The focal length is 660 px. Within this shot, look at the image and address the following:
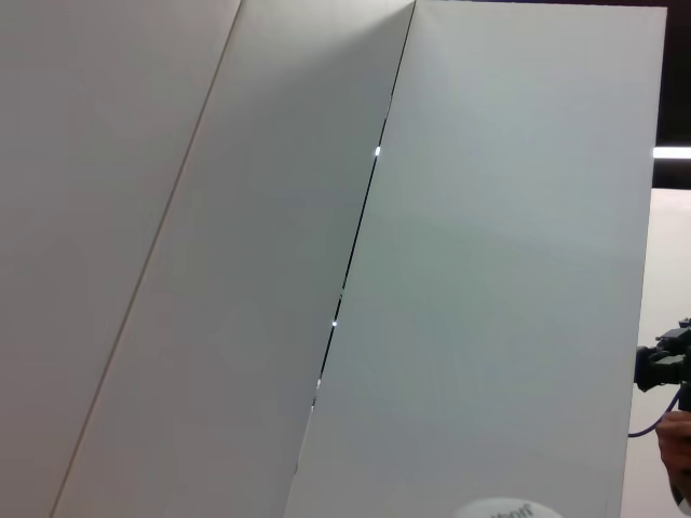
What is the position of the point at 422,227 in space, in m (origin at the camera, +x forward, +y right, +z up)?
(0.988, 0.127, 0.052)

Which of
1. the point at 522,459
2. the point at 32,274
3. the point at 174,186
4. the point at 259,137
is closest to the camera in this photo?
the point at 32,274

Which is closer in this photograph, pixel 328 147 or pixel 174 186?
pixel 174 186

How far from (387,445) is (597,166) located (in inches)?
19.56

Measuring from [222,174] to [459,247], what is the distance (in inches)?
16.42

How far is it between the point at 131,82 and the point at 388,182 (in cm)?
54.6

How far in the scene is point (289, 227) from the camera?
0.815 metres

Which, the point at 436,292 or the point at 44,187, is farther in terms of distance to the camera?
the point at 436,292

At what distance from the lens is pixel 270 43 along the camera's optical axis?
734 mm

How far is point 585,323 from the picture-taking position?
876 millimetres

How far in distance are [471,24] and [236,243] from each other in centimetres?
63.5

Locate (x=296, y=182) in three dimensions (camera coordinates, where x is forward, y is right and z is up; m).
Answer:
(0.820, -0.052, 0.099)

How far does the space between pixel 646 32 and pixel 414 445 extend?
71.4cm

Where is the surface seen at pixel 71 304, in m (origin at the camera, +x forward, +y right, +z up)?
(0.509, -0.205, -0.033)

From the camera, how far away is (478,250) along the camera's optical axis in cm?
95.1

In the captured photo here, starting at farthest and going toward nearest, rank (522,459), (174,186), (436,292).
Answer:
1. (436,292)
2. (522,459)
3. (174,186)

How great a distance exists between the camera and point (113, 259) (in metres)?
0.545

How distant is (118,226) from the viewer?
54.7 cm

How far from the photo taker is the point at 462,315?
0.921 meters

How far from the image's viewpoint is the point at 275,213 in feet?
2.555

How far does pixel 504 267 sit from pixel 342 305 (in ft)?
0.785

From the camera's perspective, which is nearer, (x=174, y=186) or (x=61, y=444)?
(x=61, y=444)

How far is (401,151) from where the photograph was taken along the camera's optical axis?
3.430 ft
